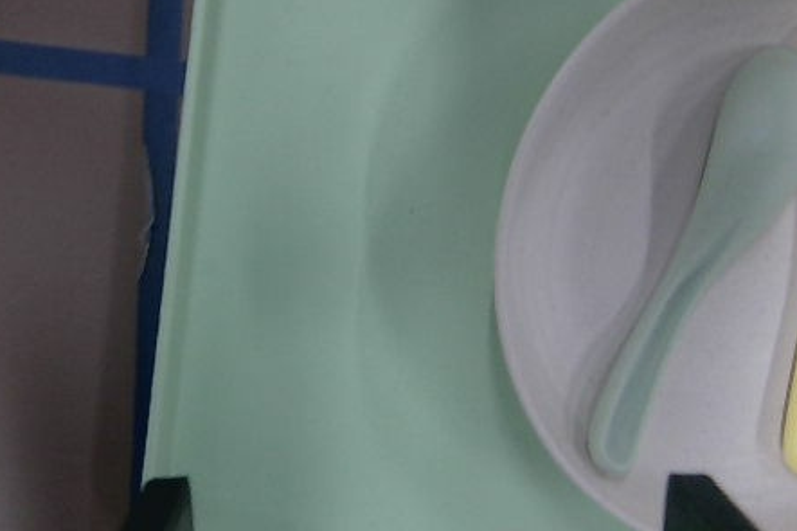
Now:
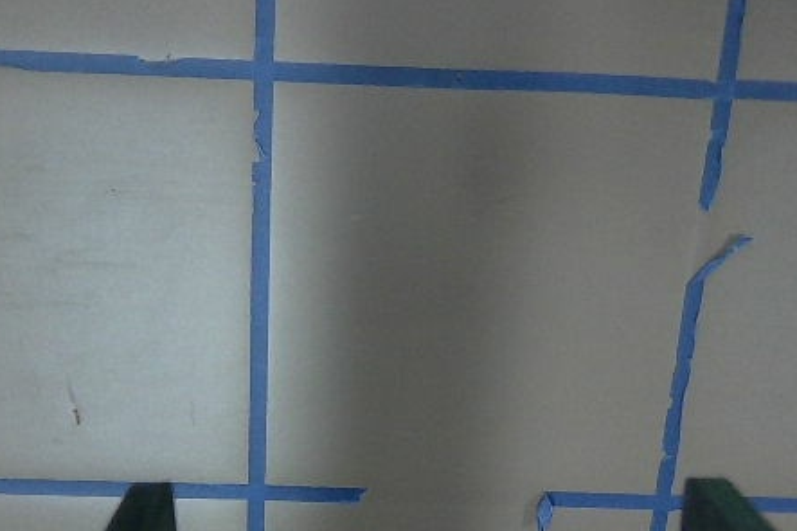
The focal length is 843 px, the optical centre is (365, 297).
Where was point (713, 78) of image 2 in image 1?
out of view
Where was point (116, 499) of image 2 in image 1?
on the gripper
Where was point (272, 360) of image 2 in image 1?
out of view
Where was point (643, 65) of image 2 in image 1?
out of view
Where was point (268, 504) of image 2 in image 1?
out of view
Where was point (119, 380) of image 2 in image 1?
out of view
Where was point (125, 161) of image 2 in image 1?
out of view
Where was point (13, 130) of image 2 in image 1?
out of view
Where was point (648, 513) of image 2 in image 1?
out of view
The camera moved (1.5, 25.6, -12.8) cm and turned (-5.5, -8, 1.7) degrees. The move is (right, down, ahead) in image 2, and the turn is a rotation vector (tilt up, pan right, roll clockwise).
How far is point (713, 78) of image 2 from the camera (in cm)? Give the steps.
Same point in image 1: out of view, so can't triangulate
Depth by eye: about 43.7 cm
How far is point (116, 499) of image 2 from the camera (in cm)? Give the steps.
Same point in image 1: it moves with the camera, so can't triangulate
Depth by eye: about 49.2 cm
